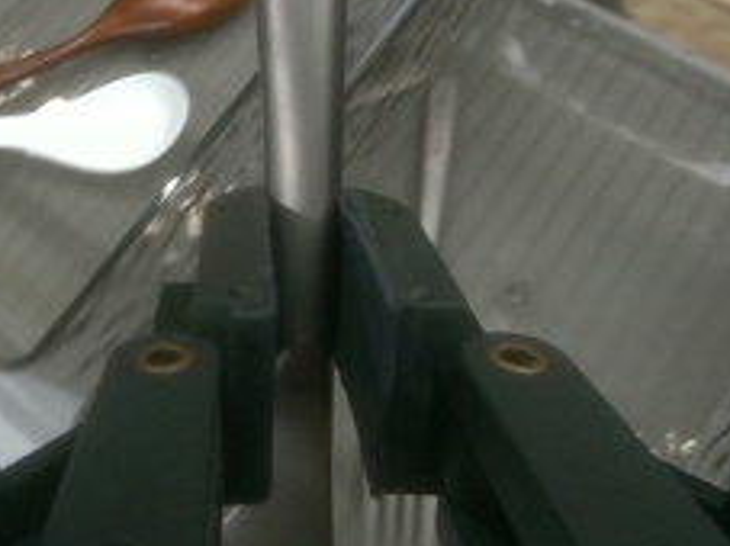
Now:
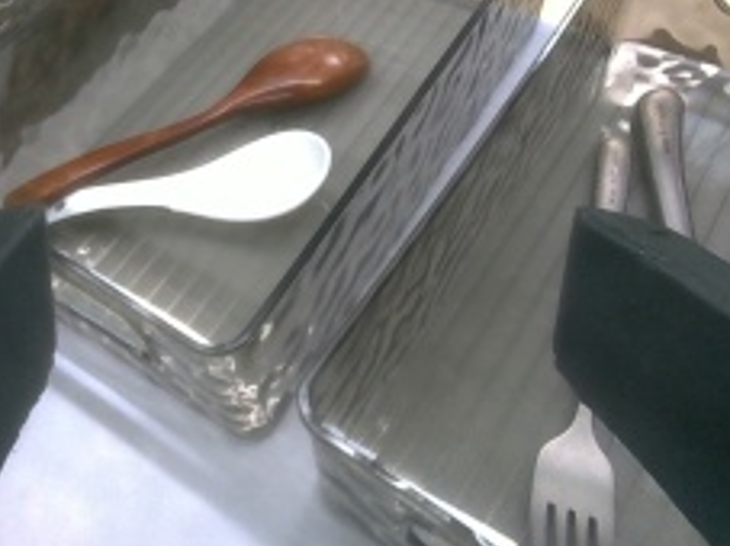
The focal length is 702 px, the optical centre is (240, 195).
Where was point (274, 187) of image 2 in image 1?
[128, 139]
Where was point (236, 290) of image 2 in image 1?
[86, 237]
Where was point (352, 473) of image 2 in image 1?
hidden
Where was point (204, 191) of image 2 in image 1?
[62, 134]
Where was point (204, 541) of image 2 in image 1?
hidden
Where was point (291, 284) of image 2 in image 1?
[88, 295]
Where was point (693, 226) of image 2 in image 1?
[543, 197]
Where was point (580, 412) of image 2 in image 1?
hidden
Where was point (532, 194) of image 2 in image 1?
[395, 151]
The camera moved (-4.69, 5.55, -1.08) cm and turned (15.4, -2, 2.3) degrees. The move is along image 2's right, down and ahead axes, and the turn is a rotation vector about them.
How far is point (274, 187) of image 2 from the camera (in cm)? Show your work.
In image 1: (128, 139)
Lens distortion: small
Without the rotation = (128, 139) rotated by (-15.4, 2, -2.3) degrees = (153, 333)
Shift in y = 333 - 187 = 146 px
Pixels from centre = 333 - 195 = 138 px
Depth = (focal length * move down - pixels from centre * move ahead) / shift = (702 * 5.55 - 138 * (-1.08)) / 146 = (3896.1 - (-149.04)) / 146 = 4045.14 / 146 = 27.7 cm
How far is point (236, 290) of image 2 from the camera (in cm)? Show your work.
In image 1: (86, 237)
Lens distortion: small
Without the rotation = (86, 237) rotated by (-15.4, 2, -2.3) degrees = (110, 439)
Shift in y = 439 - 290 = 149 px
Pixels from centre = 439 - 195 = 244 px
Depth = (focal length * move down - pixels from centre * move ahead) / shift = (702 * 5.55 - 244 * (-1.08)) / 149 = (3896.1 - (-263.52)) / 149 = 4159.62 / 149 = 27.9 cm
